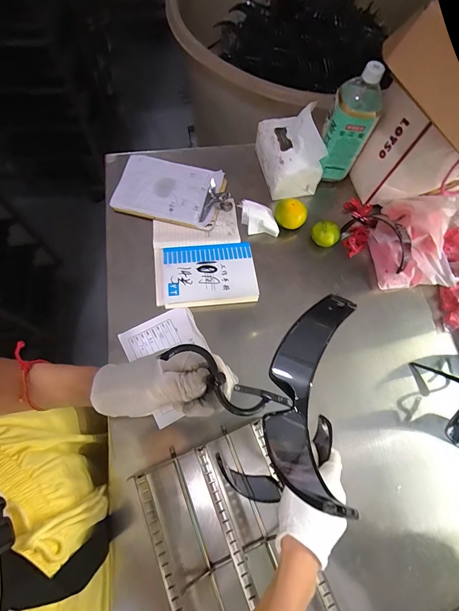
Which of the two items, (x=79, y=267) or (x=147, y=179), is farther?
(x=79, y=267)

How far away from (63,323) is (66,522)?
98.9cm

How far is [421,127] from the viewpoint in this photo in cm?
51.8

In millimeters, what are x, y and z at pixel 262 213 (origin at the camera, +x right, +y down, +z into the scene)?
(66, -182, 616)

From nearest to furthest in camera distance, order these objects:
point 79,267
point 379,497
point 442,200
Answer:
point 379,497
point 442,200
point 79,267

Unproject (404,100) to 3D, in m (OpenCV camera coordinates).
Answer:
(0.288, -0.338, 0.511)

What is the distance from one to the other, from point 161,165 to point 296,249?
34.2 cm

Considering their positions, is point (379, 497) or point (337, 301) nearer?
point (337, 301)

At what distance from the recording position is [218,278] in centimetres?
57.1

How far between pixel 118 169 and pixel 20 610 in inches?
29.05

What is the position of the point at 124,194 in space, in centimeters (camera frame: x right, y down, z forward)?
(-21.7, -23.0, 64.4)

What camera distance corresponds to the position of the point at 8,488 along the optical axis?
1.058 feet

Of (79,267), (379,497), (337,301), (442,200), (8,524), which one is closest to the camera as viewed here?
(337,301)

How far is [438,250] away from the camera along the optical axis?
0.590 metres

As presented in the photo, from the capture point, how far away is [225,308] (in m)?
0.591

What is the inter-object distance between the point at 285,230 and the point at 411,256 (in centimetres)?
24.6

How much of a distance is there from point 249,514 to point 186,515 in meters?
0.099

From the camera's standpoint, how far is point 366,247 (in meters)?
0.633

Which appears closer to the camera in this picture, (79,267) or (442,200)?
(442,200)

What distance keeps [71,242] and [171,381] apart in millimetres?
1106

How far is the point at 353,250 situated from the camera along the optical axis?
2.094 feet

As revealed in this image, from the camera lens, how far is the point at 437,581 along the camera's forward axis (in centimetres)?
45.1

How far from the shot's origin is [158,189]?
65.0 cm
